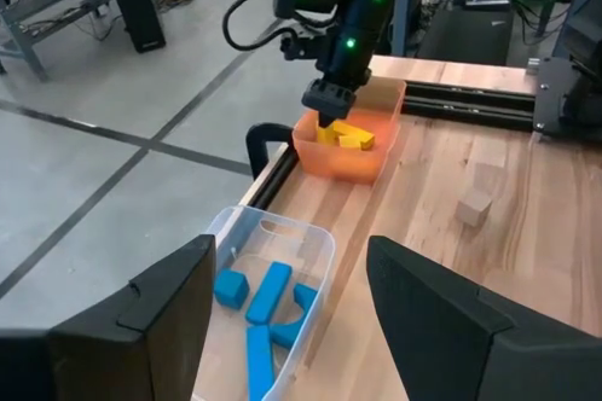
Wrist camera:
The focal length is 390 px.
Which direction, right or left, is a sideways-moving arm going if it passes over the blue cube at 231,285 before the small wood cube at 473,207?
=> right
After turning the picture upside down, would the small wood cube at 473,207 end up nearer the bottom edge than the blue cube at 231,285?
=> yes
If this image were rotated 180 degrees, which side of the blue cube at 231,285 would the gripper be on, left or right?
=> left
